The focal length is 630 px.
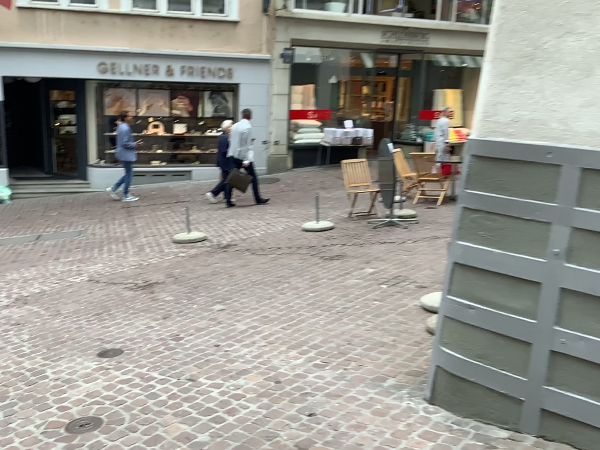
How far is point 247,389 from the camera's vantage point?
12.5ft

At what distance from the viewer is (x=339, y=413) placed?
3432mm

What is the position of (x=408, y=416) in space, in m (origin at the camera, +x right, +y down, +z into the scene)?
(0.57, 1.00, 3.36)

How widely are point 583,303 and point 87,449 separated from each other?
8.00 ft

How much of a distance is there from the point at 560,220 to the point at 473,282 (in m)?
0.53

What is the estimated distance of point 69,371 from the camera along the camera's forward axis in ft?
13.8

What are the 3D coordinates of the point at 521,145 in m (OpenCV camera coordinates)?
(1.01, -0.36, 2.95)

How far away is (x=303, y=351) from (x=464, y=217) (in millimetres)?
1773

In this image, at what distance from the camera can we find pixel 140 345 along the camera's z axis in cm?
472

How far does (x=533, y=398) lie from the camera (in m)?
2.93

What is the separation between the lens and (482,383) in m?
3.11

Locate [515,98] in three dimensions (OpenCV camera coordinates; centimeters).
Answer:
(100, -59, 300)

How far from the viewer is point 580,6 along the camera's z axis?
277 cm

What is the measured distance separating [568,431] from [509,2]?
1953 millimetres

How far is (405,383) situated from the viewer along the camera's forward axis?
3.83m

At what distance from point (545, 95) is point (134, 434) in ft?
8.54

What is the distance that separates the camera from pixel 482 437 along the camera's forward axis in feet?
10.0
